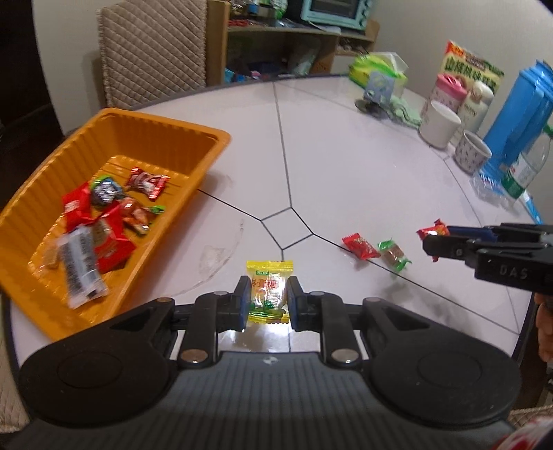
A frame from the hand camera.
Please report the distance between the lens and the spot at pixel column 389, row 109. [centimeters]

52.9 cm.

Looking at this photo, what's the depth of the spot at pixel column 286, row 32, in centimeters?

120.7 cm.

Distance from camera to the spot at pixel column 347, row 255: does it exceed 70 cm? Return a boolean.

False

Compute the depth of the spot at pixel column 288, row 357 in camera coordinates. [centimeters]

6.1 cm.

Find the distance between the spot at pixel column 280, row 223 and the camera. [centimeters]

30.2 cm.

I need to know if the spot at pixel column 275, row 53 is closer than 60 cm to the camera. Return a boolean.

False

